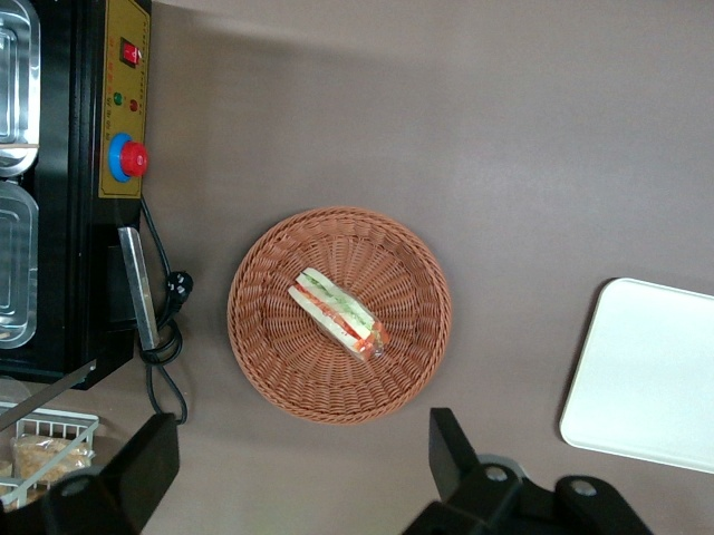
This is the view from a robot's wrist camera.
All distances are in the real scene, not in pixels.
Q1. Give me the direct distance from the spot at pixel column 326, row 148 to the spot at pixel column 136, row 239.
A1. Just about 264 mm.

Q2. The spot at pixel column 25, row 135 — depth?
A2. Somewhere near 463 mm.

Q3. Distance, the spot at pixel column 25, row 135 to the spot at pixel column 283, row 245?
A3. Close to 303 mm.

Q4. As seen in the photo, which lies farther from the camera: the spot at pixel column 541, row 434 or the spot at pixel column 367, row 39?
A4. It's the spot at pixel column 541, row 434.

